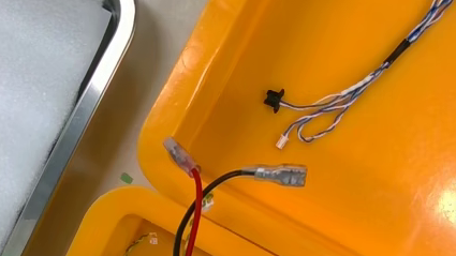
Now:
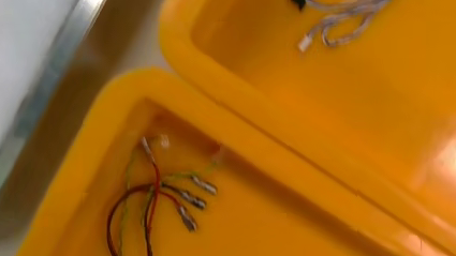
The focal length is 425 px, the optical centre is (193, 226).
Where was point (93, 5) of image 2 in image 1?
[81, 125]
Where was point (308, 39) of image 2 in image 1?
[285, 137]
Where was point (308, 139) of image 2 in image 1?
[287, 242]
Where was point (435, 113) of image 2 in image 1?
[415, 196]
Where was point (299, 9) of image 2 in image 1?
[274, 111]
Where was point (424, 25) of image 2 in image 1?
[394, 117]
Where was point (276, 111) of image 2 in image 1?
[254, 218]
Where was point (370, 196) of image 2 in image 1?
out of view
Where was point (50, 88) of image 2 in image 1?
[44, 201]
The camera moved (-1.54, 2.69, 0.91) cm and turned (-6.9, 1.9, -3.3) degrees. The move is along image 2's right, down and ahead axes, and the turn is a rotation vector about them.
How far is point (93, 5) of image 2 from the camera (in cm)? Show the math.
Same point in image 1: (81, 125)
Lens distortion: small
Corrected for the turn = (81, 125) rotated by (6.9, -1.9, 3.3) degrees = (69, 61)
Shift in y = 61 - 5 = 56 px
Pixels from centre = 61 - 226 = -165 px
Depth = (focal length * move down - pixels from centre * move ahead) / shift = (425 * 2.69 - (-165) * 0.91) / 56 = (1143.25 - (-150.15)) / 56 = 1293.4 / 56 = 23.1 cm
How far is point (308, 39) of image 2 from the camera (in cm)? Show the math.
Same point in image 1: (285, 137)
Lens distortion: small
Corrected for the turn = (285, 137) rotated by (6.9, -1.9, 3.3) degrees = (280, 88)
Shift in y = 88 - 39 = 49 px
Pixels from centre = 88 - 226 = -138 px
Depth = (focal length * move down - pixels from centre * move ahead) / shift = (425 * 2.69 - (-138) * 0.91) / 49 = (1143.25 - (-125.58)) / 49 = 1268.83 / 49 = 25.9 cm
